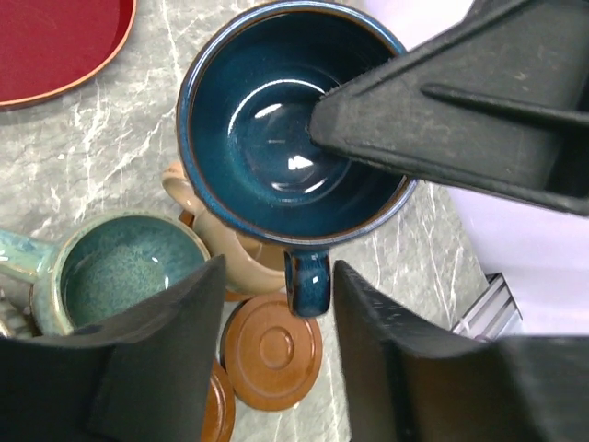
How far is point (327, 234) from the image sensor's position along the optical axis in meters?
0.115

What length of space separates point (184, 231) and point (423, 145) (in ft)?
0.567

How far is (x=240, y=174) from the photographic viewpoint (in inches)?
5.12

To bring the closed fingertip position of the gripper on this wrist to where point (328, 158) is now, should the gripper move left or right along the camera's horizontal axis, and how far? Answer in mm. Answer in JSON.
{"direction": "right", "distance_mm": 19}

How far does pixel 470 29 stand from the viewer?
97 millimetres

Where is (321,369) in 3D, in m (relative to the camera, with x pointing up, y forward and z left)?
(-0.155, 0.380, -0.030)

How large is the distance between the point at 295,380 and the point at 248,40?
31.8 cm

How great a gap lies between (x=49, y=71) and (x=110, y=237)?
15.7 cm

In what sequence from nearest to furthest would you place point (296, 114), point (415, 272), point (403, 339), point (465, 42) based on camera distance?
point (403, 339) < point (465, 42) < point (296, 114) < point (415, 272)

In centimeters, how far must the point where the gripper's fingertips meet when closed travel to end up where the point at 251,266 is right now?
11.0

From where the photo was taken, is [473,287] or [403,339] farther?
[473,287]

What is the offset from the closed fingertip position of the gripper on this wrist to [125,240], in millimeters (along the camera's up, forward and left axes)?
(4, 125, 122)

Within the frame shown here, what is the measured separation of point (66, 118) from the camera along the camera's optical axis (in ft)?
0.980

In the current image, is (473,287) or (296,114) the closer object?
(296,114)

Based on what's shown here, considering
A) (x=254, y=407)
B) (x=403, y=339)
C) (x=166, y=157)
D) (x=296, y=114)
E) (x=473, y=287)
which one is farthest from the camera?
(x=473, y=287)

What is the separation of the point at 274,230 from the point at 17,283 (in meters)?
0.237

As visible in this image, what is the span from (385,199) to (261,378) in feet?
0.878

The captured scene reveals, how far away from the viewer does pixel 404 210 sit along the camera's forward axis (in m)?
0.532

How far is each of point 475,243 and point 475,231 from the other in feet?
0.081

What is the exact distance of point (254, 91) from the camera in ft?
0.425

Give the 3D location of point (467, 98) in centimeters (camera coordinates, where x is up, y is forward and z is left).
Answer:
(3.5, 10.0, -4.9)

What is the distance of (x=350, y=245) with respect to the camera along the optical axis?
17.72 inches

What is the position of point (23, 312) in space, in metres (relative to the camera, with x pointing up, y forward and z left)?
(-0.062, 0.248, 0.188)

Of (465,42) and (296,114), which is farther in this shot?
(296,114)

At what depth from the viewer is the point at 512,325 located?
24.65 inches

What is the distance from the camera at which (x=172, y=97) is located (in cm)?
36.0

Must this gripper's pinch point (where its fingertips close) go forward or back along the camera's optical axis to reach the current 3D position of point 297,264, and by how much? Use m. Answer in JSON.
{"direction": "back", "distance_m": 0.030}
